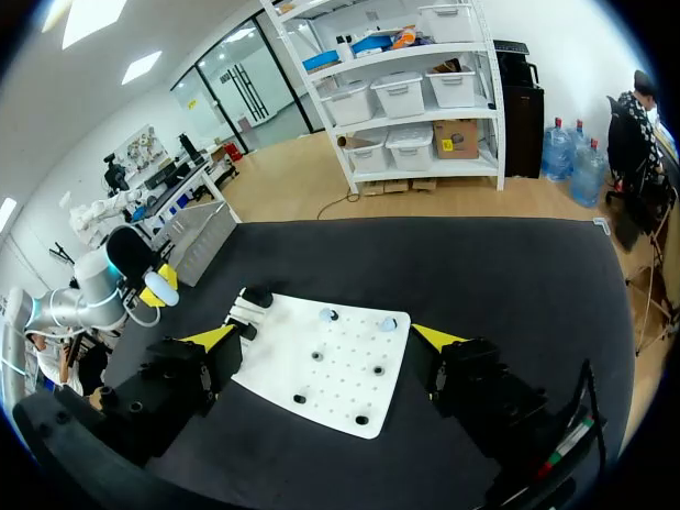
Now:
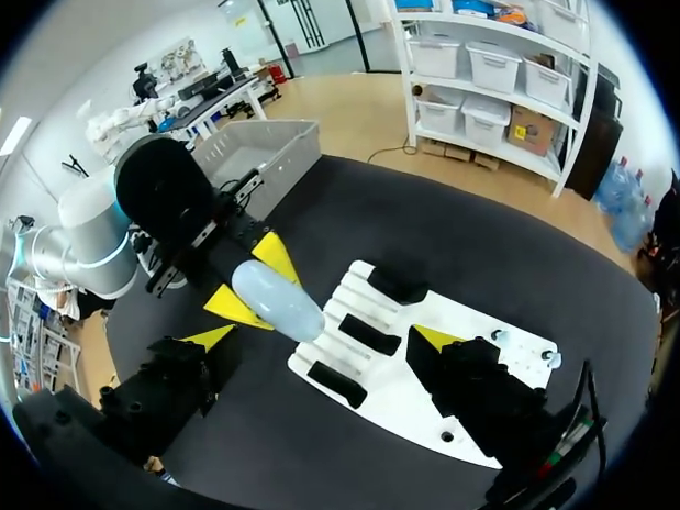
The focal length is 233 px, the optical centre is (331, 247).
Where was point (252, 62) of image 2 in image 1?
[208, 142]
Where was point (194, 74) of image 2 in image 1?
[159, 161]
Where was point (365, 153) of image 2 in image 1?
[314, 211]
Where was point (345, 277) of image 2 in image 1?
[237, 300]
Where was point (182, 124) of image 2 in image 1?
[151, 213]
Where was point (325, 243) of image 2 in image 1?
[231, 283]
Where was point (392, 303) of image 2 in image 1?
[261, 309]
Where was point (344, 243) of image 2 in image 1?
[241, 280]
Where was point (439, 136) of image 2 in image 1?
[375, 176]
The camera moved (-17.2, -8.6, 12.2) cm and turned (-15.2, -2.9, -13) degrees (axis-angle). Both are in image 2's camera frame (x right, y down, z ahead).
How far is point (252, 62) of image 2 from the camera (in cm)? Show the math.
In image 1: (208, 142)
Lens distortion: too large to triangulate
Estimated depth ≈ 344.2 cm
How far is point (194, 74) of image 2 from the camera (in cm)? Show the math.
In image 1: (159, 161)
Lens distortion: too large to triangulate
Estimated depth ≈ 279.4 cm
